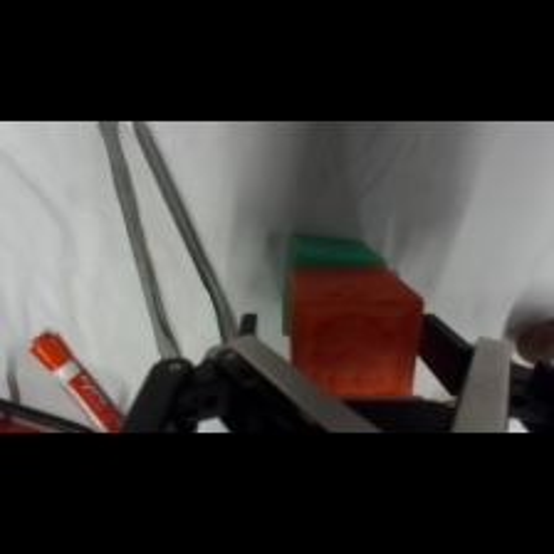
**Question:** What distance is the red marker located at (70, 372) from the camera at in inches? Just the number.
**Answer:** 9.5

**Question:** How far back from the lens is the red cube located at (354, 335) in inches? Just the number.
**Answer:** 4.9

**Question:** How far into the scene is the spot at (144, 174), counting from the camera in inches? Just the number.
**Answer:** 7.9

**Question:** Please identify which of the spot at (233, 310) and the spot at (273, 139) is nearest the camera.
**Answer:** spot at (273, 139)

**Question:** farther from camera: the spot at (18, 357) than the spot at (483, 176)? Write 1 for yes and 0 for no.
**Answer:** 1

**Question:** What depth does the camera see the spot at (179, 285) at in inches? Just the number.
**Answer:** 8.9

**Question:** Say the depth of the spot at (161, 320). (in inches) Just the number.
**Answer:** 9.2

